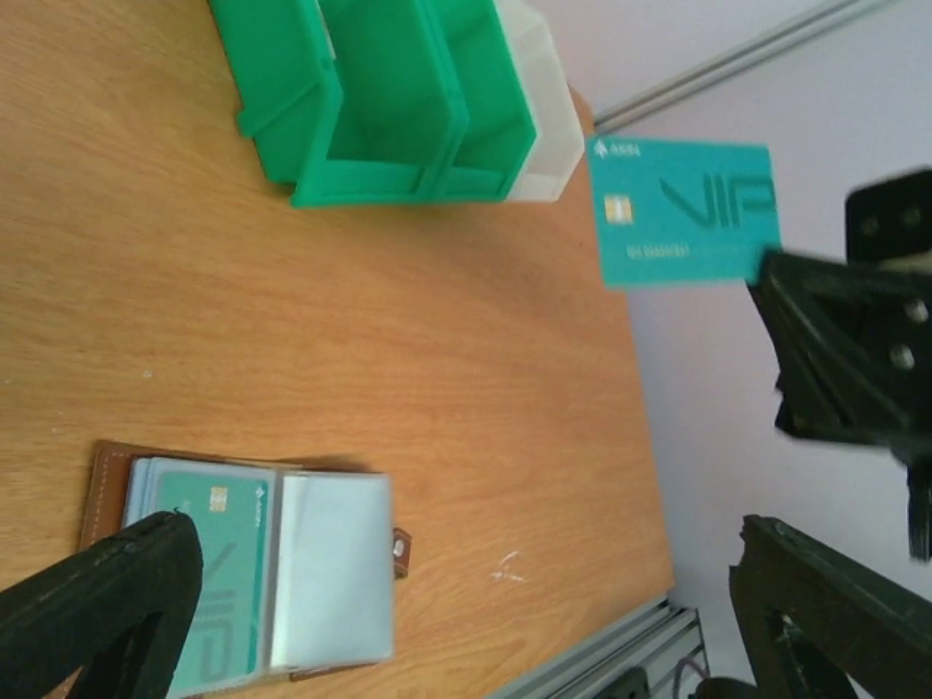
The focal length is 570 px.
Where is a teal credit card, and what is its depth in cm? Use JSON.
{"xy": [685, 210], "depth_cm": 20.1}
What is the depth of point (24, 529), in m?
0.21
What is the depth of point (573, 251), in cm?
69.0
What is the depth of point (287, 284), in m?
0.33
